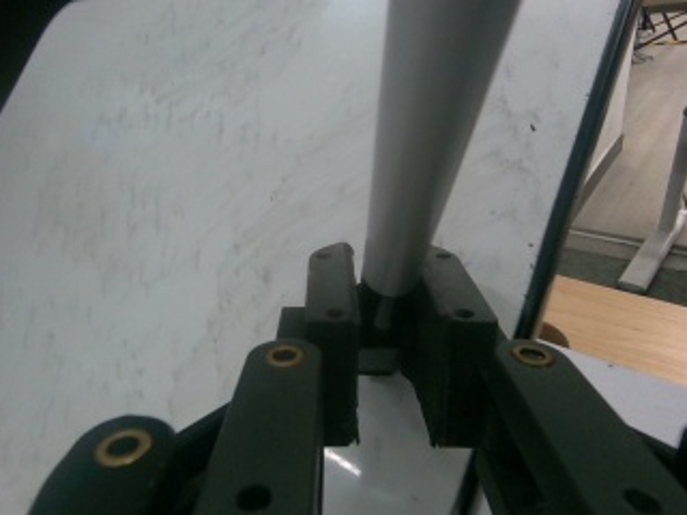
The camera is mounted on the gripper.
Measured from the camera, the farther of point [117, 146] and the marker near [426, 140] is point [117, 146].
Checking point [335, 314] against point [284, 185], the farther from the camera turns out to be point [284, 185].
The distance from the camera to point [505, 408] is 6.6 cm.
The picture puts point [207, 95] at a depth of 20.3 cm.
Checking point [37, 149] against point [33, 488], the farther from the camera turns out to be point [37, 149].
